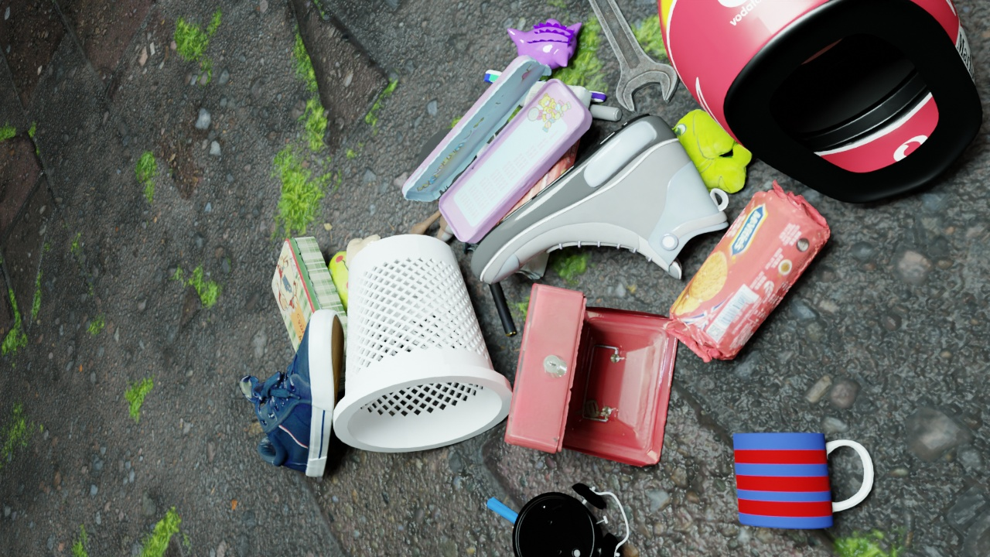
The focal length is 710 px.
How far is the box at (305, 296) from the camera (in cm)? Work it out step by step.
Edge pixels: (308, 236), (345, 331)
Real span ≈ 14.1 cm
Span in pixels = √((345 − 308)² + (331 − 236)²) = 102 px
Depth = focal length × real span ÷ span in pixels = 710 × 14.1 ÷ 102 = 98.1 cm
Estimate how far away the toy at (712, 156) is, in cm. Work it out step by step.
Edge pixels: (676, 123), (744, 185)
Real span ≈ 9.6 cm
Span in pixels = √((744 − 676)² + (185 − 123)²) = 92 px
Depth = focal length × real span ÷ span in pixels = 710 × 9.6 ÷ 92 = 74.1 cm
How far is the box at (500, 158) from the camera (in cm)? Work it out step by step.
Edge pixels: (575, 92), (441, 237)
Real span ≈ 22.0 cm
Span in pixels = √((575 − 441)² + (237 − 92)²) = 197 px
Depth = focal length × real span ÷ span in pixels = 710 × 22.0 ÷ 197 = 79.3 cm
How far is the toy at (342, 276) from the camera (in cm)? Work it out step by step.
Edge pixels: (377, 234), (342, 306)
Real span ≈ 11.0 cm
Span in pixels = √((377 − 342)² + (306 − 234)²) = 80 px
Depth = focal length × real span ÷ span in pixels = 710 × 11.0 ÷ 80 = 97.6 cm
